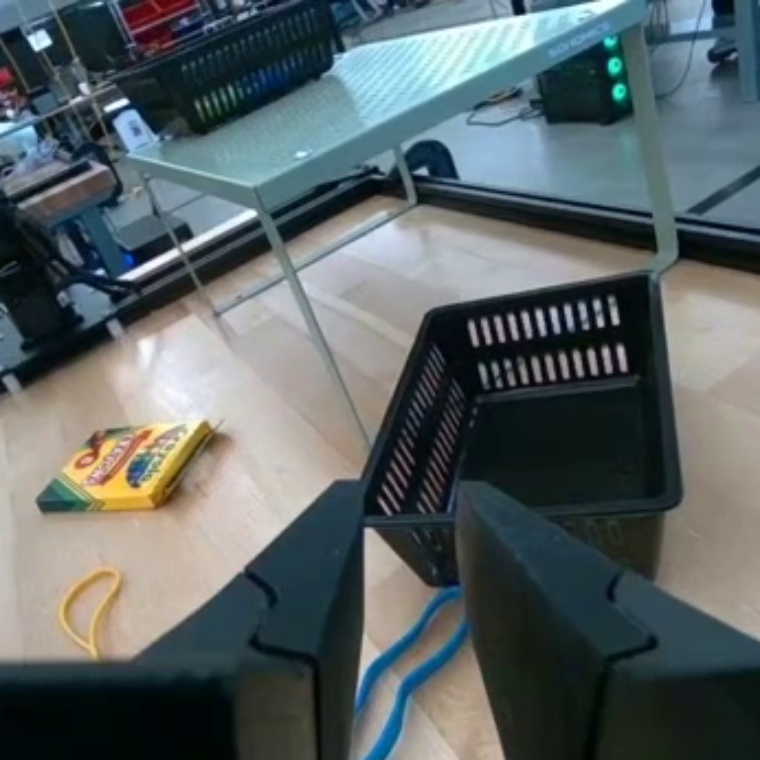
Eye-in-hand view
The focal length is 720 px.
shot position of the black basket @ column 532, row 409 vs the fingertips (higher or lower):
higher
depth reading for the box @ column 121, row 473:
0.439 meters
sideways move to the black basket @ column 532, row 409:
0.080 meters to the right
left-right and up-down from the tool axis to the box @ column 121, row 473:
0.152 meters to the left, 0.145 meters down
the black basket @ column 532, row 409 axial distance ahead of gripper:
0.238 meters
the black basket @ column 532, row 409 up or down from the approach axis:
down
